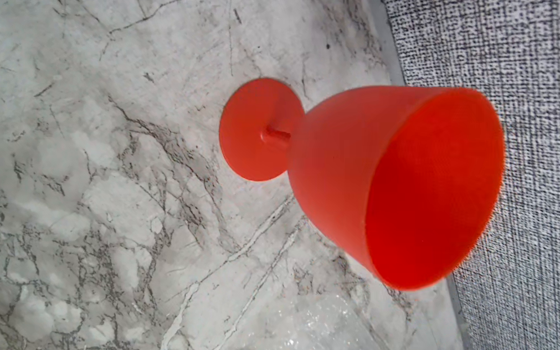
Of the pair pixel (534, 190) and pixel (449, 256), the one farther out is pixel (534, 190).
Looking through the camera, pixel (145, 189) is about 26.1 cm away.
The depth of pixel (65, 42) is 21.9 cm.
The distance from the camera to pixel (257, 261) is 32.3 cm.
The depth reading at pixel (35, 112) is 21.9 cm.
